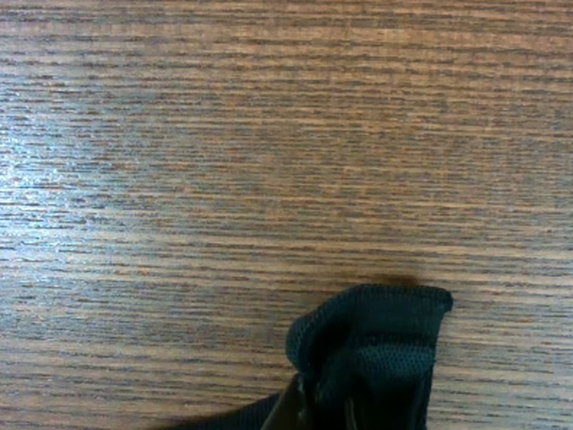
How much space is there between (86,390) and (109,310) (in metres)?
0.02

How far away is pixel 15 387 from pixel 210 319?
46 millimetres

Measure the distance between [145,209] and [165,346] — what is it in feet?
0.10

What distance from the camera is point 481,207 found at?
0.09 m

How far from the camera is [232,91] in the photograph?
0.10 metres

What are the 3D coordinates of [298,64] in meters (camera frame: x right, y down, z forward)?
(0.003, -0.031, 0.098)

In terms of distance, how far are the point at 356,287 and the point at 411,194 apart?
23 millimetres

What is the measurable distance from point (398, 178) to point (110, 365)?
7.4 cm

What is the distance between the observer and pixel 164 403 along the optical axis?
104 mm

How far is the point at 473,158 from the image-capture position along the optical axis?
0.09 metres

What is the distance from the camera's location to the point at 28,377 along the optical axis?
4.23 inches

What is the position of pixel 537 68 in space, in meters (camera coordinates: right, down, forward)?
(0.052, -0.030, 0.092)

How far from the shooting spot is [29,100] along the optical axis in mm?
105

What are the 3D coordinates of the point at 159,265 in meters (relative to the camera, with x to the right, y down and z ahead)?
(-0.026, 0.011, 0.103)

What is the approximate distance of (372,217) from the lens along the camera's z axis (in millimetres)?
97

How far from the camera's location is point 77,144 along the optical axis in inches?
4.10

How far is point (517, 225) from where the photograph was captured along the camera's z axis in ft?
0.31
